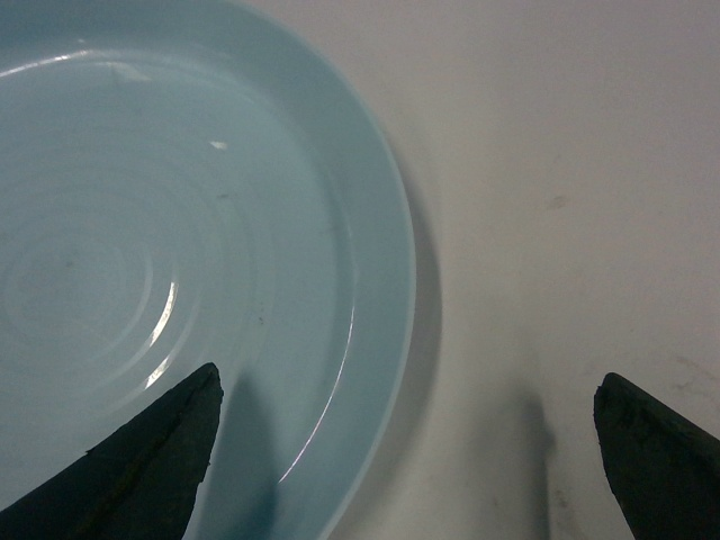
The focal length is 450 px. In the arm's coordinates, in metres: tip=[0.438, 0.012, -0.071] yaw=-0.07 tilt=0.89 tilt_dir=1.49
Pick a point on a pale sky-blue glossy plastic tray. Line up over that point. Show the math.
Pale sky-blue glossy plastic tray: at (169, 258)
Where the gripper would land: (403, 384)
Gap right in the picture ≈ -0.062 m
Gap up in the picture ≈ 0.033 m
Picture right, in the arm's axes = (cos(yaw), sin(yaw)) = (cos(-0.07), sin(-0.07)) = (0.998, -0.070)
Picture up, in the arm's axes = (-sin(yaw), cos(yaw)) = (0.070, 0.998)
Move = gap right × picture right + gap up × picture up = -0.062 × (0.998, -0.070) + 0.033 × (0.070, 0.998) = (-0.060, 0.037) m
Target = tip + move = (0.438, 0.012) + (-0.060, 0.037) = (0.378, 0.049) m
Length of the move = √((-0.060)² + 0.037²) = 0.070 m
Lined up before moving (within 0.02 m)? 0.070 ≥ 0.02, so no
